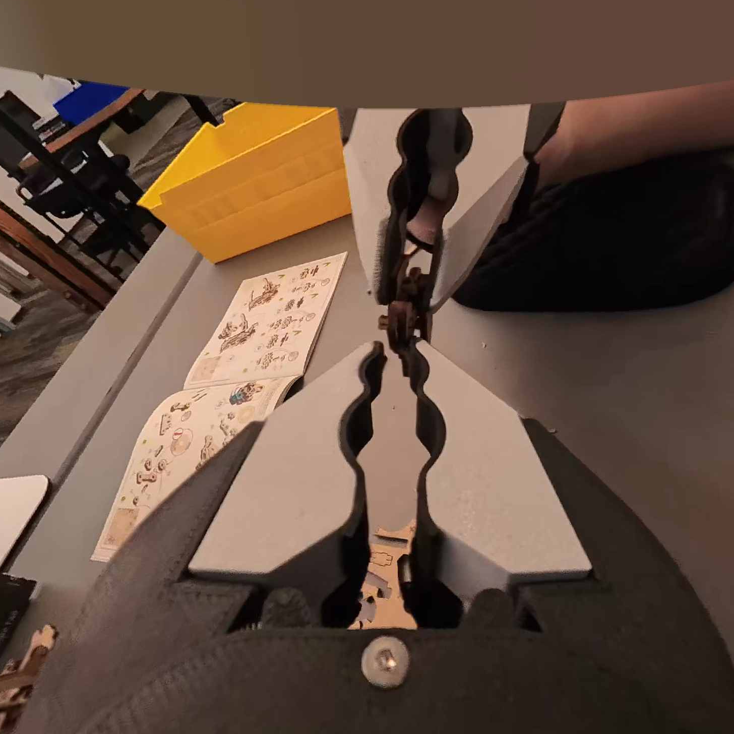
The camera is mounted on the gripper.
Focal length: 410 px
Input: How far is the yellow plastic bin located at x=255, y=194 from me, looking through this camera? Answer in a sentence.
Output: The yellow plastic bin located at x=255, y=194 appears at a camera distance of 457 mm.
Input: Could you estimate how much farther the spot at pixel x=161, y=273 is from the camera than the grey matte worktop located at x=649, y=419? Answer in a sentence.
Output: Subtracting the depth of the grey matte worktop located at x=649, y=419 from that of the spot at pixel x=161, y=273 gives 445 mm.
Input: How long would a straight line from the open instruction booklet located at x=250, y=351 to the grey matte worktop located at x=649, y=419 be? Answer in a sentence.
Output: The straight-line distance between the open instruction booklet located at x=250, y=351 and the grey matte worktop located at x=649, y=419 is 315 mm.
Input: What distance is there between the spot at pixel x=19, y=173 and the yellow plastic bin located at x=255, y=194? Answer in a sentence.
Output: The spot at pixel x=19, y=173 and the yellow plastic bin located at x=255, y=194 sit about 3270 mm from each other.
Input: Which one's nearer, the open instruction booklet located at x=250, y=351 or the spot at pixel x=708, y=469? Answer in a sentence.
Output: Comparing the open instruction booklet located at x=250, y=351 and the spot at pixel x=708, y=469, the smaller distance from the camera belongs to the spot at pixel x=708, y=469.
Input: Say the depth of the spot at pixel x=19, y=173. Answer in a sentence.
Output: From where the picture was taken, the spot at pixel x=19, y=173 is about 2799 mm away.
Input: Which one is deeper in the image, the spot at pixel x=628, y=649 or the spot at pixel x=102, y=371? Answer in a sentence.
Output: Of the spot at pixel x=102, y=371 and the spot at pixel x=628, y=649, the more remote from the camera is the spot at pixel x=102, y=371.
